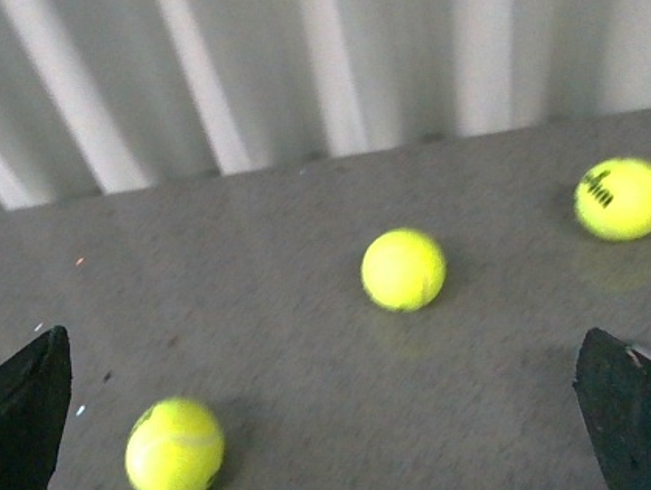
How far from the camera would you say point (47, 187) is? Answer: 781mm.
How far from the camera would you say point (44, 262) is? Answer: 666mm.
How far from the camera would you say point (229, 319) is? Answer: 557mm.
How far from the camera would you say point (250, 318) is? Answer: 555mm.
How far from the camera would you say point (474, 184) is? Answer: 640mm.
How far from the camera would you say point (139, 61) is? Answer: 665mm.
